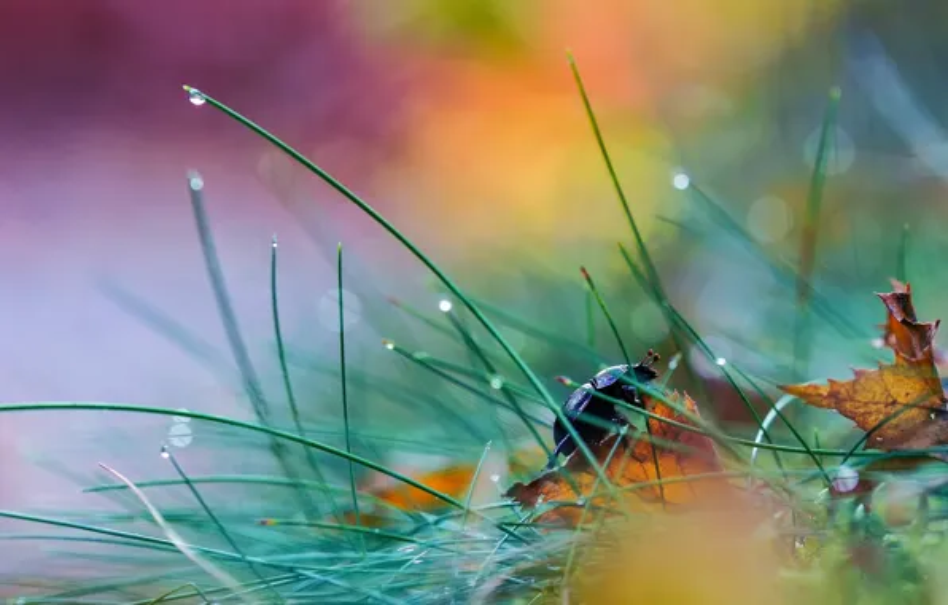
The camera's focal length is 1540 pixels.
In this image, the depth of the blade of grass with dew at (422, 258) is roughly 182mm.
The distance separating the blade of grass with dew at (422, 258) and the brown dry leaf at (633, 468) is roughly 38mm.
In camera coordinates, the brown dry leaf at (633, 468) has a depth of 191mm.
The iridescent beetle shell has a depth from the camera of 194mm.
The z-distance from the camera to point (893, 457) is 182mm.
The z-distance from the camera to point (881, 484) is 171mm.
